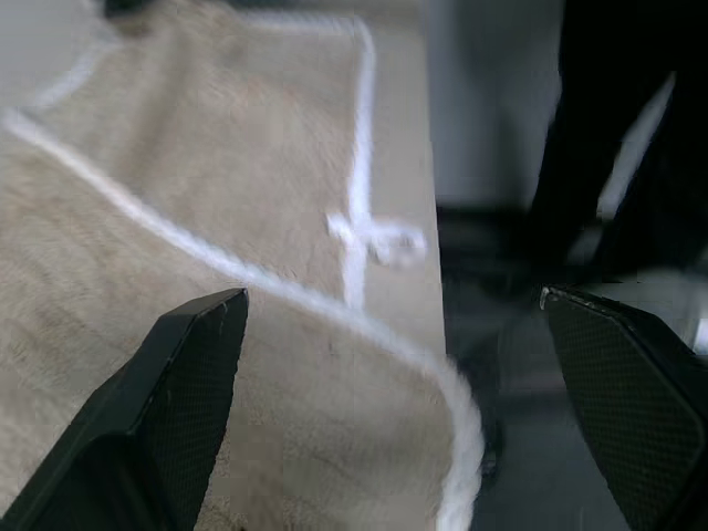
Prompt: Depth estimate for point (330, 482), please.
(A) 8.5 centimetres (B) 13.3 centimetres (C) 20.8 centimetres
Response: B

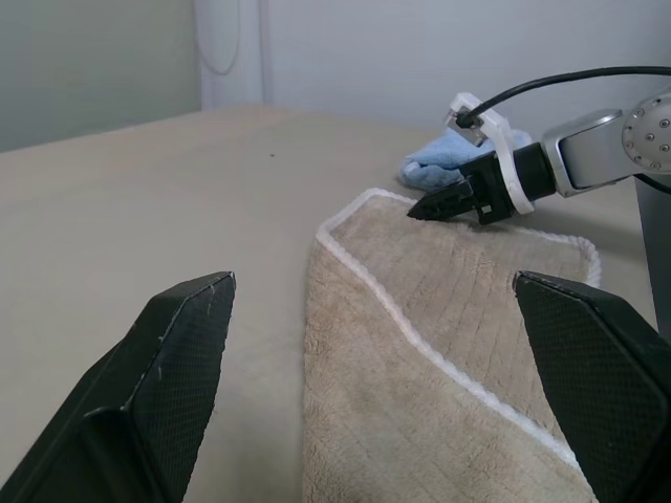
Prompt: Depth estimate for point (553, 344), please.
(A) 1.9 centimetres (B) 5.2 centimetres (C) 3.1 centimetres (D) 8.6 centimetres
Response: D

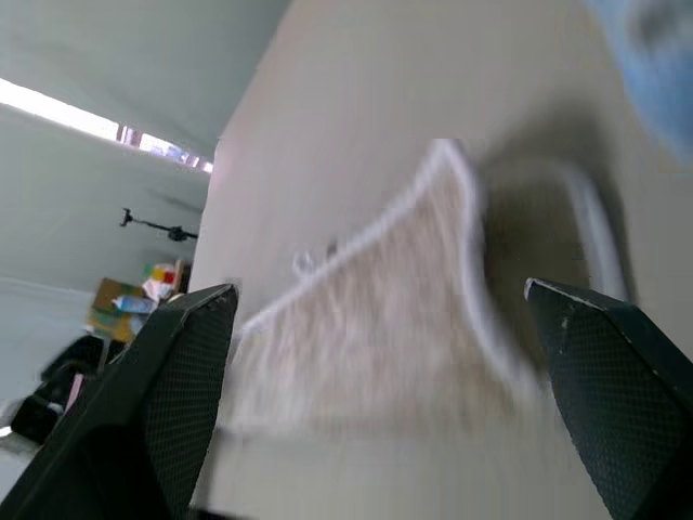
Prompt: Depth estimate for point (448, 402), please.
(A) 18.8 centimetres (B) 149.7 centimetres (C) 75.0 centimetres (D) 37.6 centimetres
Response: A

